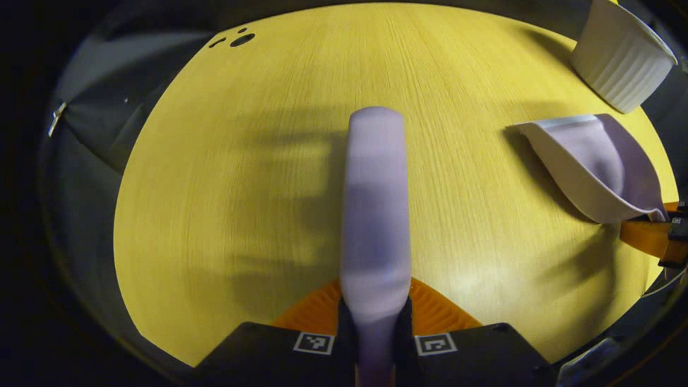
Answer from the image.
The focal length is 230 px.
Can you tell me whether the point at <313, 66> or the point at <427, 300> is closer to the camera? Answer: point at <427, 300>
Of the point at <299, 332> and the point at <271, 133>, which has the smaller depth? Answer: point at <299, 332>
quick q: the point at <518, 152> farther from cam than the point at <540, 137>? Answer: Yes
